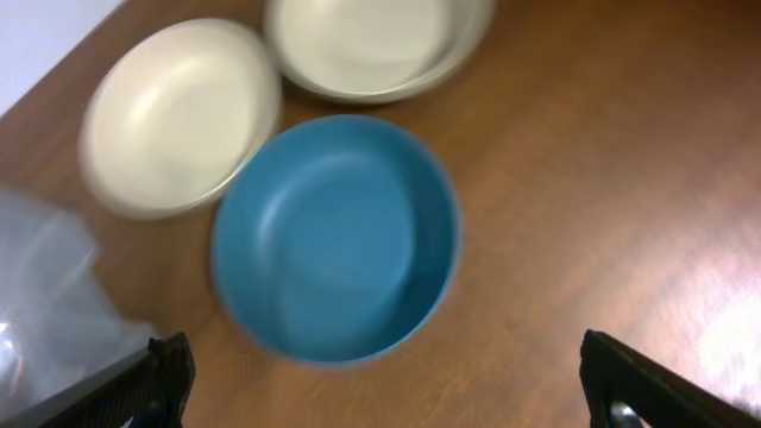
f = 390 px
For alignment with the blue bowl near (337, 243), the direction of travel is left.
Measured from the camera, the blue bowl near (337, 243) is 34.9 centimeters away.
